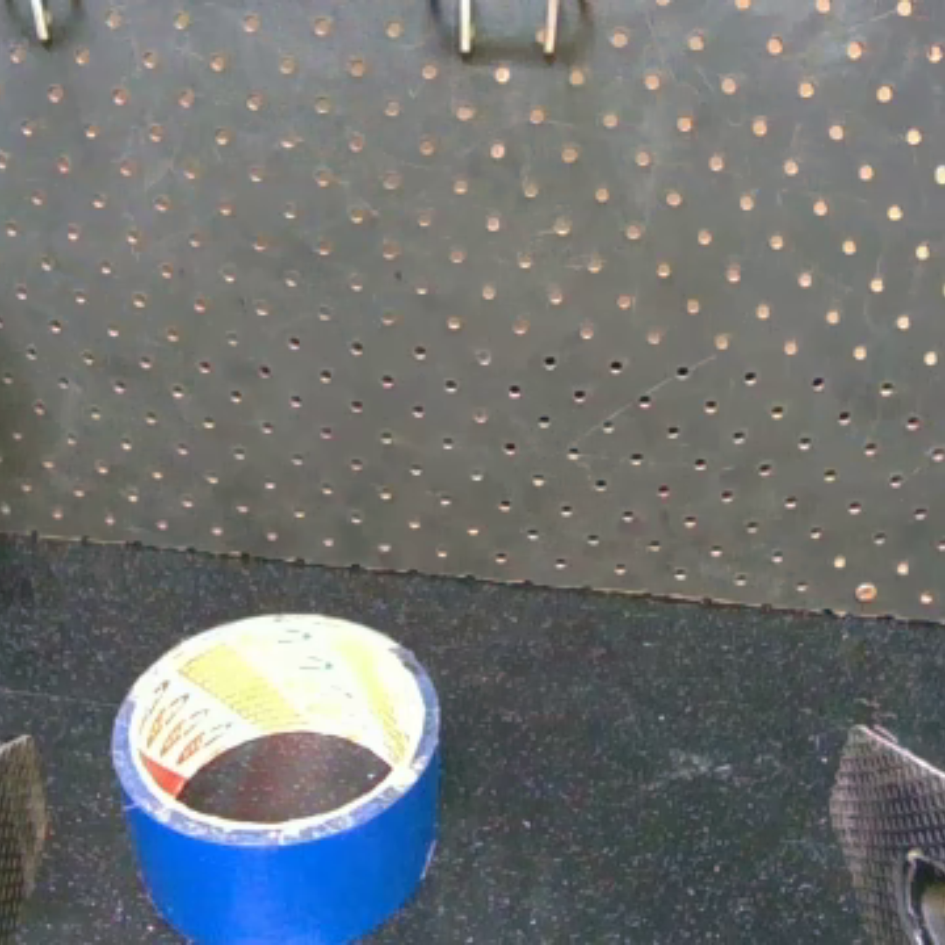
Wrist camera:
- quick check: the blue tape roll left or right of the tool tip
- The answer is left.
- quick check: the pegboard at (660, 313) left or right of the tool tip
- The answer is right.
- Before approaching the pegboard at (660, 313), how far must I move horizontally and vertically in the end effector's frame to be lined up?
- It's 3.0 inches right and 0.9 inches down in the gripper's frame.
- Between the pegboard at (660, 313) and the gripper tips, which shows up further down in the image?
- In the image, the gripper tips appear further down.
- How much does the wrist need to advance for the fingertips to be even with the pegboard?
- Approximately 9.5 inches.
